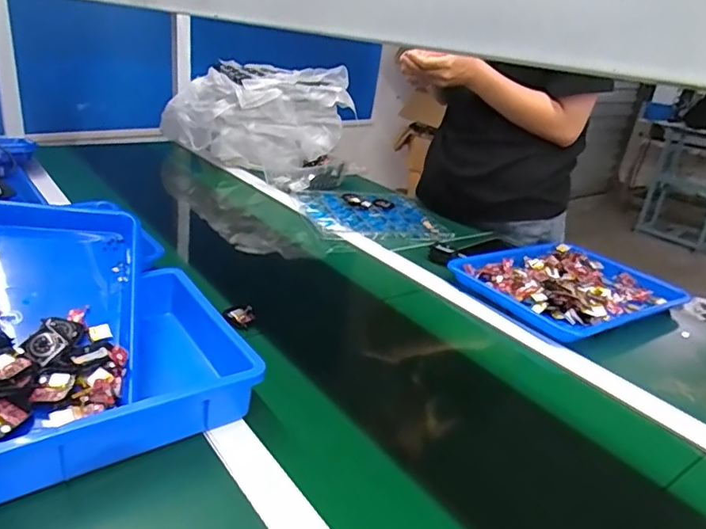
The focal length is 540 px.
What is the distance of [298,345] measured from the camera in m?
1.553

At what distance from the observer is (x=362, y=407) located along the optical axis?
1414mm

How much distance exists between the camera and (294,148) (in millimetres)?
1288

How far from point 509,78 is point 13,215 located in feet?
2.700

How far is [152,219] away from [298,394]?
42.04 inches

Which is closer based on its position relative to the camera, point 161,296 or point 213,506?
point 213,506

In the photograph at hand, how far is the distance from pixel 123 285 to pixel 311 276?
90.8cm

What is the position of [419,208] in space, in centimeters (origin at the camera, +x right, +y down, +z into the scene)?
(13.9, -11.8, 114.6)

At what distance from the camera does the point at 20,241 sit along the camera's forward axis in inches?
24.24

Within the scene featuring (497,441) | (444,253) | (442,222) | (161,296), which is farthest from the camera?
(497,441)

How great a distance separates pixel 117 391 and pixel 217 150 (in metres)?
0.859

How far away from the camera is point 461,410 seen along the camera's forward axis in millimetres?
1318

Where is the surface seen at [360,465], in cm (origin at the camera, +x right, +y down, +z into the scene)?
(0.7, 21.4, 57.6)

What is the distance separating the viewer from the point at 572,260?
940 millimetres

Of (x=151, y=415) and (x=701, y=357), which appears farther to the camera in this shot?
(x=701, y=357)

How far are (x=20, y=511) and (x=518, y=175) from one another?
38.40 inches

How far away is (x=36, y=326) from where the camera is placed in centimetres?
52.1

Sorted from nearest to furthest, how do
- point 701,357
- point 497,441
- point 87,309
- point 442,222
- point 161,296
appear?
1. point 87,309
2. point 161,296
3. point 701,357
4. point 442,222
5. point 497,441

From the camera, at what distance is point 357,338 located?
5.053 feet

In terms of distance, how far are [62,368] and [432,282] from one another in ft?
1.754

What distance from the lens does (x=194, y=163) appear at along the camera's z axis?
55.56 inches

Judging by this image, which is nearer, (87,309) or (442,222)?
(87,309)

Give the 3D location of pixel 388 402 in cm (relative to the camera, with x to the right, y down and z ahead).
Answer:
(9.0, 35.5, 139.3)
